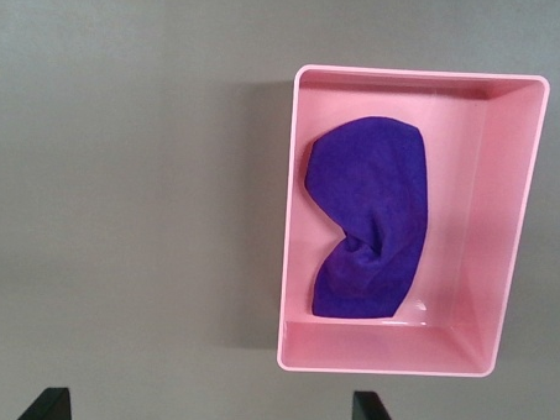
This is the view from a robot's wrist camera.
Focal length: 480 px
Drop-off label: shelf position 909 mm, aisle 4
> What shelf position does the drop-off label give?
909 mm
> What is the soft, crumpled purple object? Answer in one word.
Cloth
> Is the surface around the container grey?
Yes, the surface around it is grey.
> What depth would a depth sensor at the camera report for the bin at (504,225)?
51.7 cm
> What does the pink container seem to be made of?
It seems to be made of plastic.
